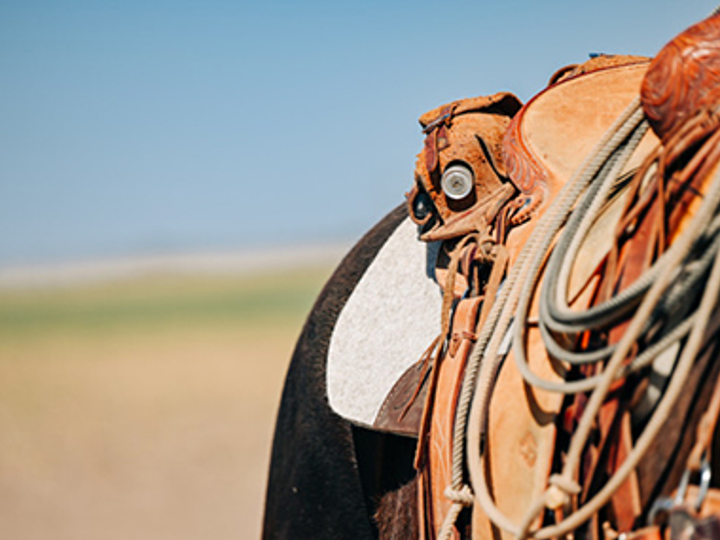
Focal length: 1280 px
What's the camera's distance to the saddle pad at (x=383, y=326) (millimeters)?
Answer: 1526 mm.
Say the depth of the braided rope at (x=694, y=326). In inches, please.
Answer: 38.6 in.
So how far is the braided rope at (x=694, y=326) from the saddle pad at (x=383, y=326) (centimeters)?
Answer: 59.2 cm.
